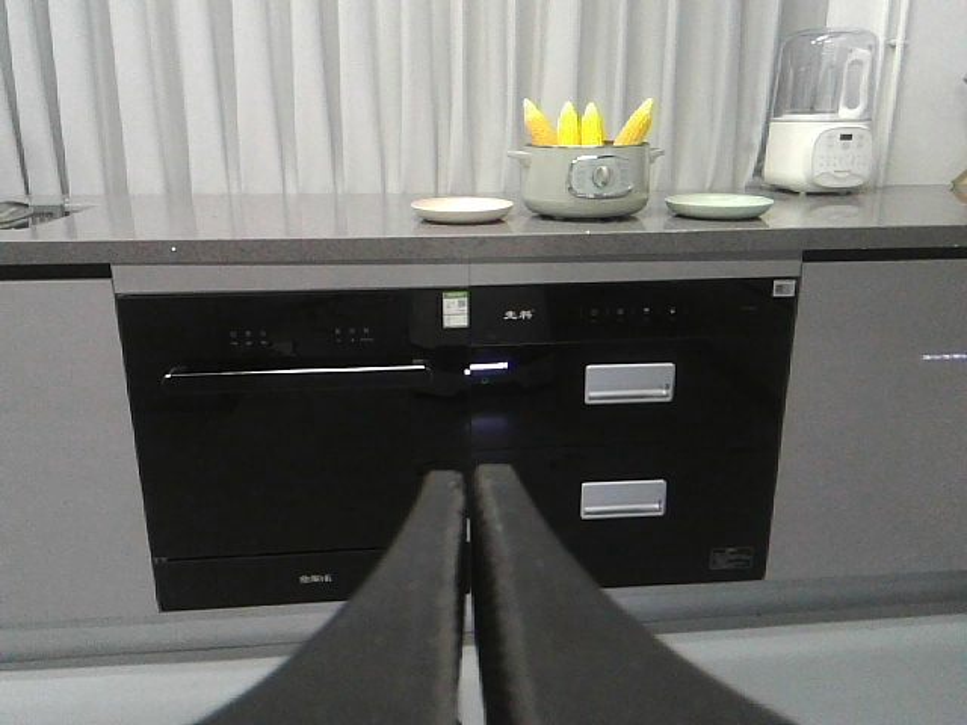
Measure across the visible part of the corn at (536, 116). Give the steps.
Actual size: about 8.8 cm
Endpoints: (531, 101), (546, 144)
Size in pixels = sqrt((546 - 531)^2 + (144 - 101)^2) = 46 px
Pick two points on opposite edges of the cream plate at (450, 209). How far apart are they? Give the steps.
Actual size: about 17.4 cm
Endpoints: (414, 209), (509, 209)
Size in pixels = 509 - 414 = 95 px
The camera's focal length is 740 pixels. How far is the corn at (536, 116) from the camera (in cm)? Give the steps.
Distance = focal length * actual size / size in pixels = 740 * 8.8 / 46 = 141.6 cm
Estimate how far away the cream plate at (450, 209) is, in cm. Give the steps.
Distance = focal length * actual size / size in pixels = 740 * 17.4 / 95 = 135.5 cm
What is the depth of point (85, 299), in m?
1.218
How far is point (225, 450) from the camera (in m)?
1.325
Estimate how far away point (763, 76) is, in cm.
182.0
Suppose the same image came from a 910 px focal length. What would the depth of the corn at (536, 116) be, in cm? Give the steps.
Distance = focal length * actual size / size in pixels = 910 * 8.8 / 46 = 174.1 cm
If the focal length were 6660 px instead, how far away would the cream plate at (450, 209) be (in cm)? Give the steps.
Distance = focal length * actual size / size in pixels = 6660 * 17.4 / 95 = 1219.8 cm
